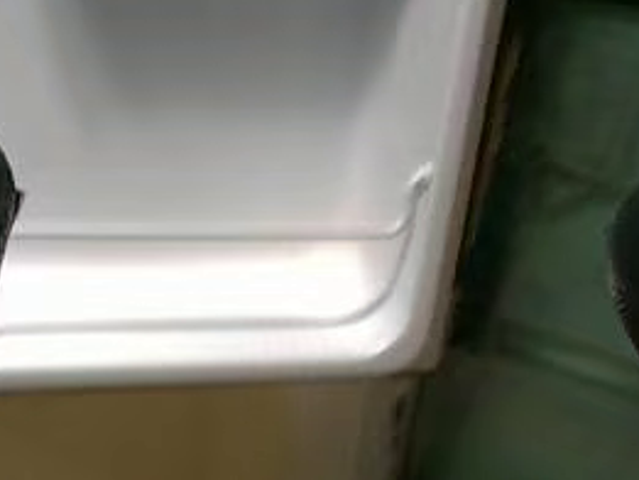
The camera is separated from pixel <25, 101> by 37.5 centimeters.
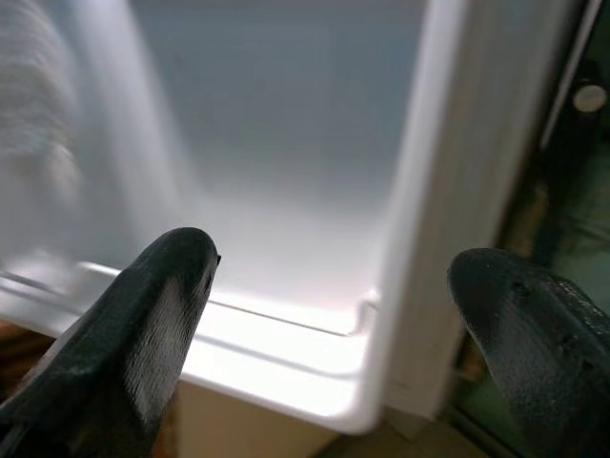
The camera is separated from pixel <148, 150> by 26.3 centimeters.
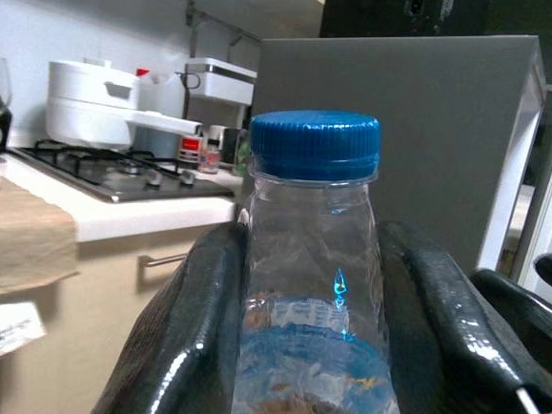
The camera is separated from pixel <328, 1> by 99.5 centimeters.
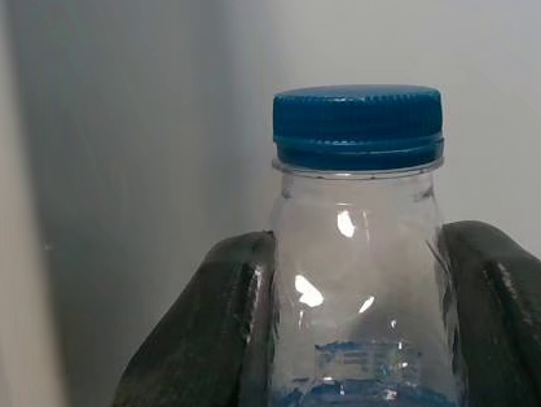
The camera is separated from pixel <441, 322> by 8.6 centimeters.
